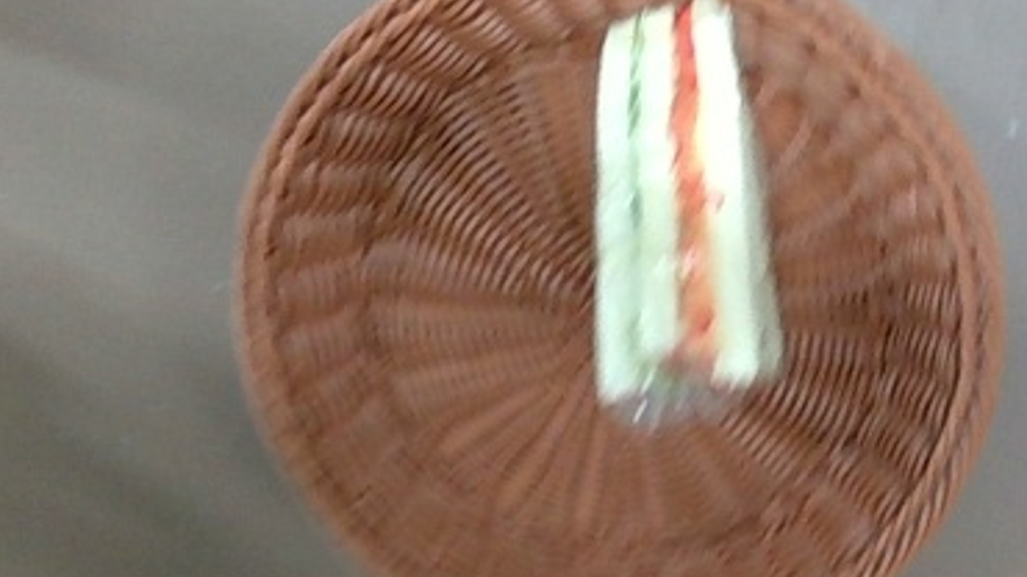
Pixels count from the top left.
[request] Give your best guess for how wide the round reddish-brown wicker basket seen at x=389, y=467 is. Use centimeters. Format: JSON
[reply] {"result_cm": 28.9}
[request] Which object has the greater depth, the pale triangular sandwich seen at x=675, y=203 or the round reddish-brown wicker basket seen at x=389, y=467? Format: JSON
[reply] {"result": "round reddish-brown wicker basket"}
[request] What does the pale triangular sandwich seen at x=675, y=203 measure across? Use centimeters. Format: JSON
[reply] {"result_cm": 5.5}
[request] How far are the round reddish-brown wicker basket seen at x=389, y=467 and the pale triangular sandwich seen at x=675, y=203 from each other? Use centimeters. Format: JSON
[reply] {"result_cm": 19.3}
